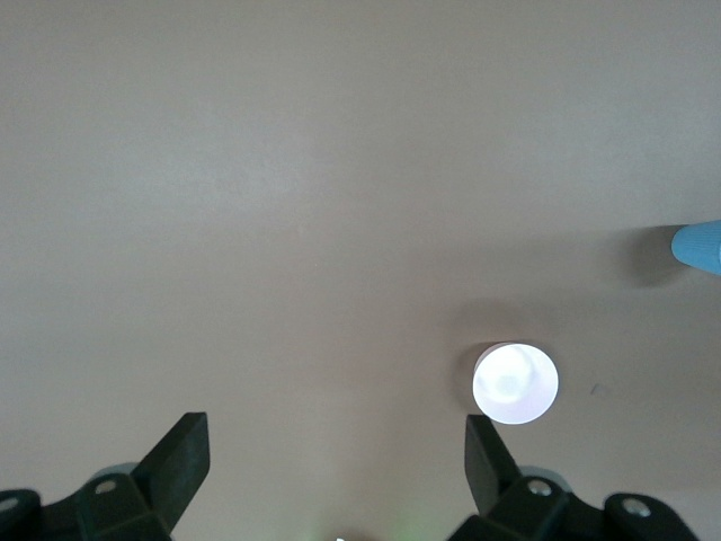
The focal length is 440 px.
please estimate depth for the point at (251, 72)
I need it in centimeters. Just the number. 59.1
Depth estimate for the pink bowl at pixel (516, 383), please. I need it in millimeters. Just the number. 644
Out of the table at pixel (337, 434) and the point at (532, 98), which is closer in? point at (532, 98)
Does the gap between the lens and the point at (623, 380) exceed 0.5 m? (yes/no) Yes.
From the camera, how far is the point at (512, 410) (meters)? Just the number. 0.642
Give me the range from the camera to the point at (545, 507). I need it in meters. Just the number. 0.097
